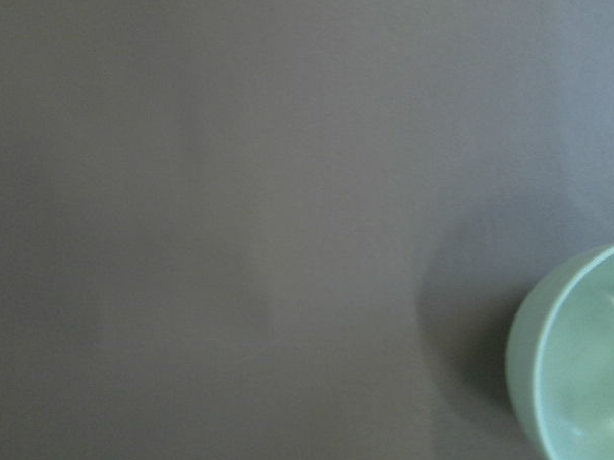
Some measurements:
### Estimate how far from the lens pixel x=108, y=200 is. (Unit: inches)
Depth: 8.9 inches.

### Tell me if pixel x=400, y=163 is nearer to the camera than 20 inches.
Yep.

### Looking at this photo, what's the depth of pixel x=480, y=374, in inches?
I'd estimate 10.2 inches.

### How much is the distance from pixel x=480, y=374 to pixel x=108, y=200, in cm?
approx 21.3 centimetres

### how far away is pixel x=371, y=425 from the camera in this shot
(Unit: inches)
The camera is 9.8 inches from pixel x=371, y=425.

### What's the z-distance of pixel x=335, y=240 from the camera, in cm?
The depth is 24.5 centimetres.

